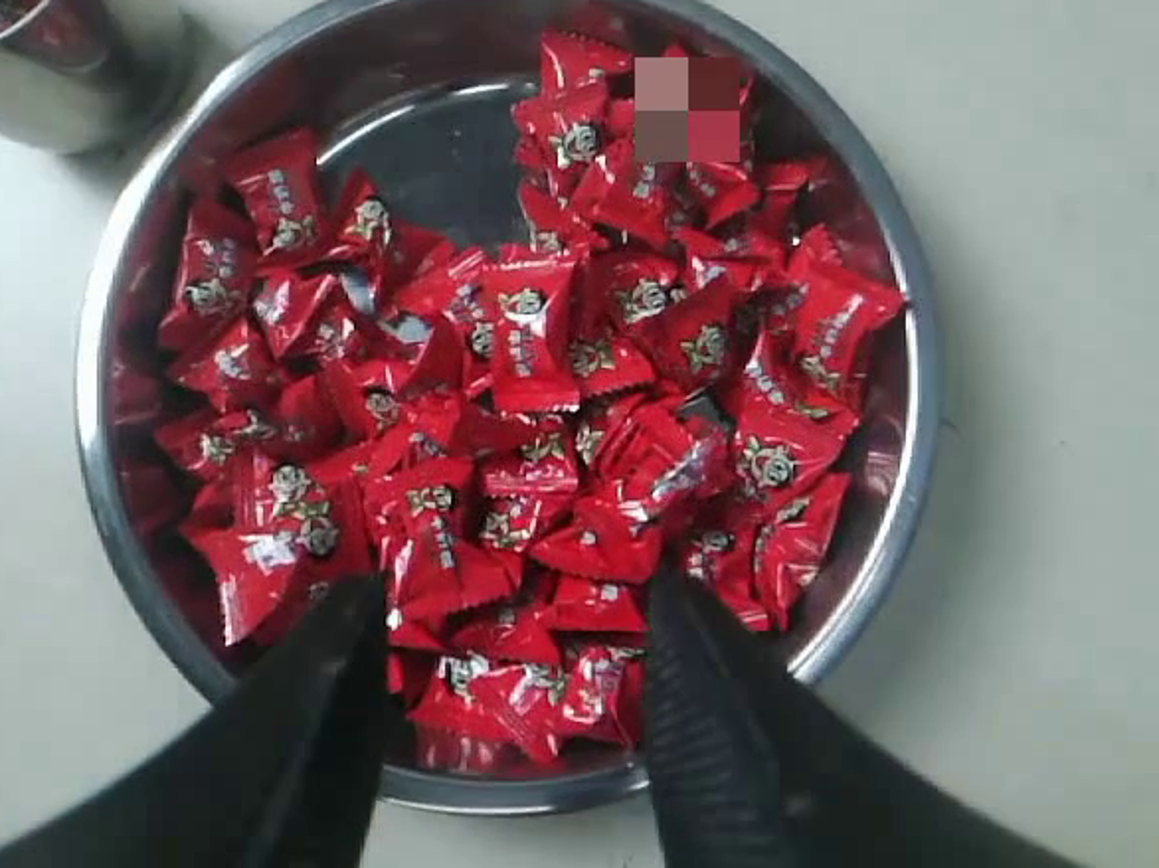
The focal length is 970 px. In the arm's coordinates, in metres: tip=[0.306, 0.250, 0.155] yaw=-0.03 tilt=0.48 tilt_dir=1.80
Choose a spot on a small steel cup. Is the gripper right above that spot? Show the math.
Small steel cup: at (88, 68)
Spot straight below the gripper: (580, 563)
Offset right in the picture ~ -0.135 m
Offset up in the picture ~ 0.132 m
Picture right, in the arm's axes = (cos(yaw), sin(yaw)) = (cos(-0.03), sin(-0.03)) = (1.000, -0.030)
Picture up, in the arm's axes = (-sin(yaw), cos(yaw)) = (0.030, 1.000)
Move = offset right * picture right + offset up * picture up = -0.135 * (1.000, -0.030) + 0.132 * (0.030, 1.000) = (-0.131, 0.136) m
Target = tip + move = (0.306, 0.250) + (-0.131, 0.136) = (0.175, 0.386) m
Length of the move = sqrt((-0.131)**2 + 0.136**2) = 0.189 m
Lined up (within 0.02 m)? 0.189 >= 0.02, so no
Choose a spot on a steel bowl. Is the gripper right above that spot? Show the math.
Steel bowl: at (404, 68)
Spot straight below the gripper: (580, 563)
Offset right in the picture ~ -0.057 m
Offset up in the picture ~ 0.147 m
Picture right, in the arm's axes = (cos(yaw), sin(yaw)) = (cos(-0.03), sin(-0.03)) = (1.000, -0.030)
Picture up, in the arm's axes = (-sin(yaw), cos(yaw)) = (0.030, 1.000)
Move = offset right * picture right + offset up * picture up = -0.057 * (1.000, -0.030) + 0.147 * (0.030, 1.000) = (-0.053, 0.149) m
Target = tip + move = (0.306, 0.250) + (-0.053, 0.149) = (0.253, 0.399) m
Length of the move = sqrt((-0.053)**2 + 0.149**2) = 0.158 m
Lined up (within 0.02 m)? 0.158 >= 0.02, so no
